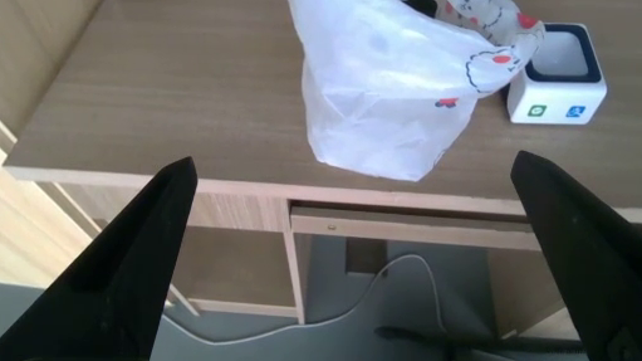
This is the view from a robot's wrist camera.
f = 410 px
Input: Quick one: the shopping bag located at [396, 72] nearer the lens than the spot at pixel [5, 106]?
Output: Yes
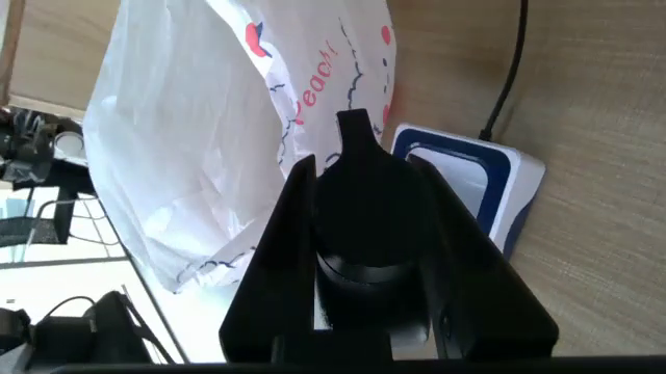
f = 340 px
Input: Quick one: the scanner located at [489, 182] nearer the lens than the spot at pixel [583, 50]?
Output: Yes
